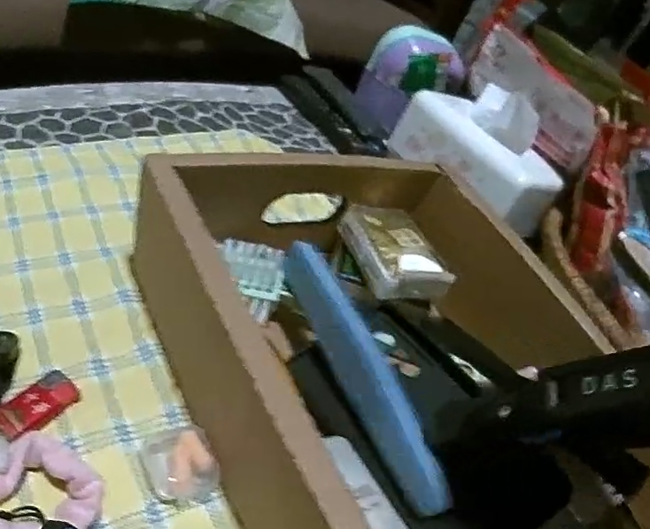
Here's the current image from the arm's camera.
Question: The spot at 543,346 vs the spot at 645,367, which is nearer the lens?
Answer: spot at 645,367

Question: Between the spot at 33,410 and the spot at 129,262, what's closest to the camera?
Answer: spot at 33,410

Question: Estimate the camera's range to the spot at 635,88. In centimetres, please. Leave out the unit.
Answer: 54.9

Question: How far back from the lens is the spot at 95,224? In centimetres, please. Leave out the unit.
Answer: 36.5

